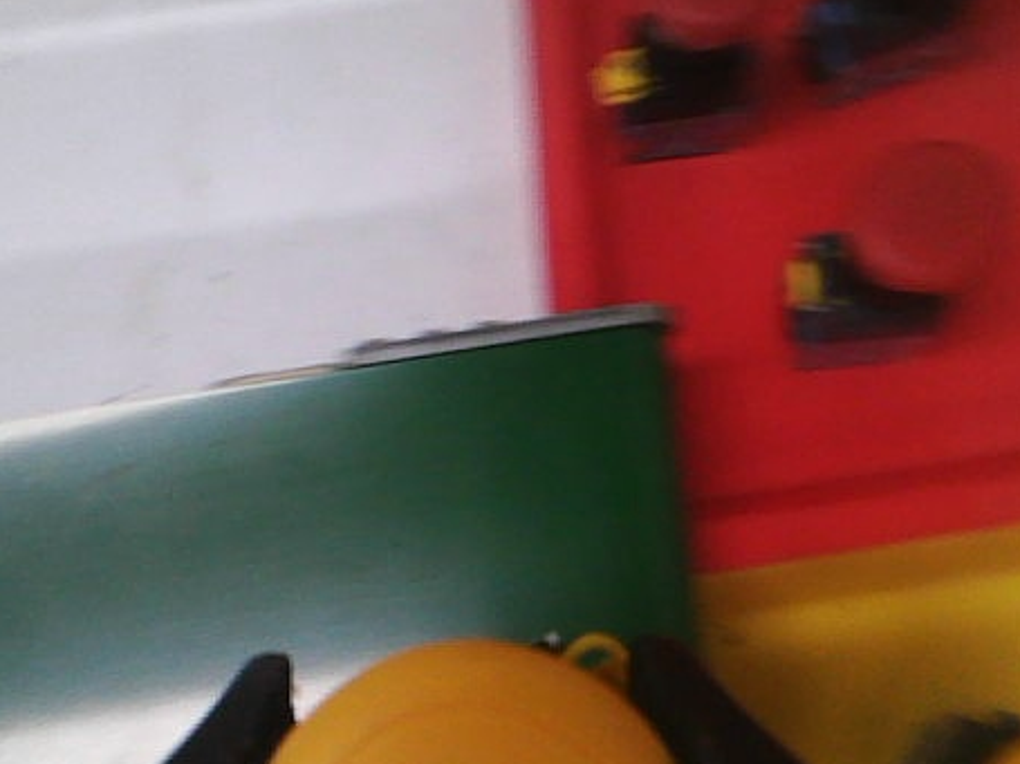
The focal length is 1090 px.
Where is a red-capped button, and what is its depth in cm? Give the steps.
Pixel: (931, 227)
Opposite edges: (932, 142), (932, 292)
Size in the image = 292 - 142 = 150 px
Real size: about 3.6 cm
Depth = focal length * real size / size in the image = 1090 * 3.6 / 150 = 26.2 cm
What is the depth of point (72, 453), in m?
0.258
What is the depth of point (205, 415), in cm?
25.9
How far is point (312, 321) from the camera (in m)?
0.338
